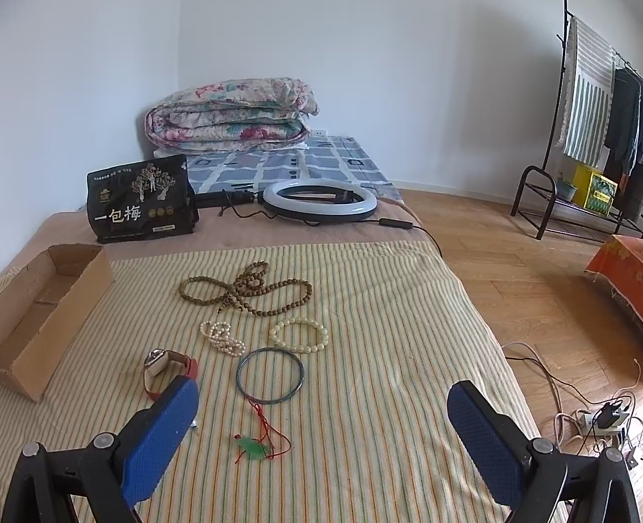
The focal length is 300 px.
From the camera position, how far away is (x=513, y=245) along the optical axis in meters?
1.331

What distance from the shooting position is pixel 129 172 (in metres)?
0.481

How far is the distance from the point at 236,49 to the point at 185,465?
1.796 m

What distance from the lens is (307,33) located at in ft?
4.279

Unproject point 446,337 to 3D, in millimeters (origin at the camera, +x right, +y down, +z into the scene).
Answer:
(155, 92, 343)

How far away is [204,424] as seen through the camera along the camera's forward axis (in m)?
0.234

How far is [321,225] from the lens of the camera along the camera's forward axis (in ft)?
1.906

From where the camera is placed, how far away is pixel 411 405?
263mm

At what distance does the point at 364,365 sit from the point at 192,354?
0.627ft

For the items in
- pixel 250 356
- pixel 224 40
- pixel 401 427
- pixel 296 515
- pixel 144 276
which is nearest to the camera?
pixel 296 515

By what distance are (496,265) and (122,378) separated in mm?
1328

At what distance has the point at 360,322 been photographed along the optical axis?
36.1 cm

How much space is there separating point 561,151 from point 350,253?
1.792m

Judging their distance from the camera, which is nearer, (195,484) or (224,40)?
(195,484)

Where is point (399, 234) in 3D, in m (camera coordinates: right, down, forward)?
(0.152, -0.054, 0.574)

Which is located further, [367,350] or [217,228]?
[217,228]

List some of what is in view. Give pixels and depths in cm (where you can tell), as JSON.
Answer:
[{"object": "pearl bracelet", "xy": [221, 338]}, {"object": "cream bead bracelet", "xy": [299, 335]}, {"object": "dark bangle", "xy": [271, 375]}, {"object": "striped cloth", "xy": [367, 489], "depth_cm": 19.2}, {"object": "clothes rack", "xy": [611, 112]}, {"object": "power strip", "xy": [591, 430]}]

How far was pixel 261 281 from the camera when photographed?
0.388 metres
